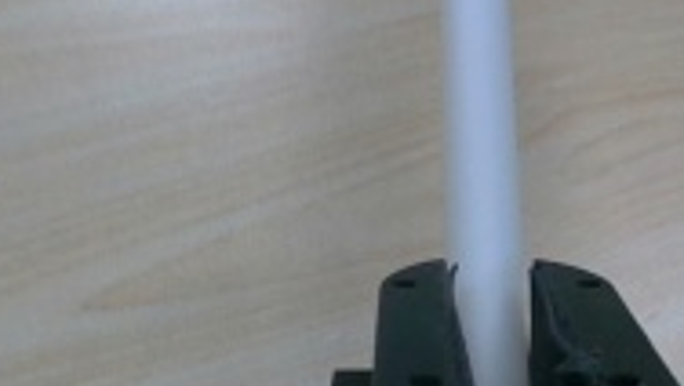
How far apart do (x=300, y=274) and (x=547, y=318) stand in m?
0.073

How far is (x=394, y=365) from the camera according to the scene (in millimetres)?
81

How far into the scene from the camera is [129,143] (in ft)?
0.568

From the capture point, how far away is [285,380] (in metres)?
0.145

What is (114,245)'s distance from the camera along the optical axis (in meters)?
0.160

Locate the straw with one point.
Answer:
(482,114)

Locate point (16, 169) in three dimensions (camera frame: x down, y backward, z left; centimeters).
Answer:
(-0.4, -17.1, 6.6)

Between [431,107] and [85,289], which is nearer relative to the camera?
[85,289]

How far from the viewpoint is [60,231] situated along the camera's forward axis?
0.162 meters

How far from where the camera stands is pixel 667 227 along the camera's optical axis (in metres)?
0.159

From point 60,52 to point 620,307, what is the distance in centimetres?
14.2

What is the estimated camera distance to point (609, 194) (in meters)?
0.164

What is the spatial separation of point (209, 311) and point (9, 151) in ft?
0.186

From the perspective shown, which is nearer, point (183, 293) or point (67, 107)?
point (183, 293)

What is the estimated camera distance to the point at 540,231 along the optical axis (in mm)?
160

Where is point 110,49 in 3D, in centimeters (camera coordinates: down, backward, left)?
(-3.1, -18.7, 5.0)

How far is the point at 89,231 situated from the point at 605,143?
0.109 m
